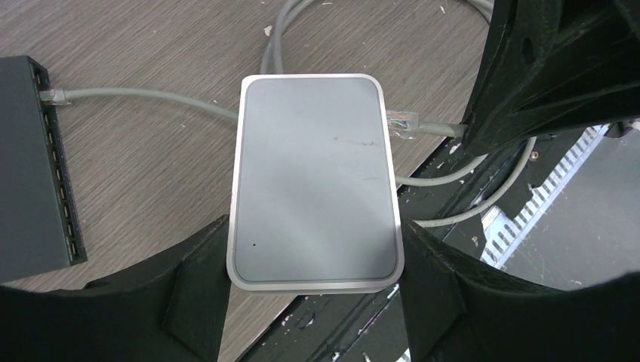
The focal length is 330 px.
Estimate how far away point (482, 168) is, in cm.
33.1
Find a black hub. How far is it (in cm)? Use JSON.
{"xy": [31, 174], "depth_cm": 22.9}
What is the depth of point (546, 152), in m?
0.344
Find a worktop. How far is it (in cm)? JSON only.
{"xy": [152, 45], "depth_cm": 27.6}
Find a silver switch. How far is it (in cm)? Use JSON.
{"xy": [314, 174], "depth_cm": 13.8}
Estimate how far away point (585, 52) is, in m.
0.110
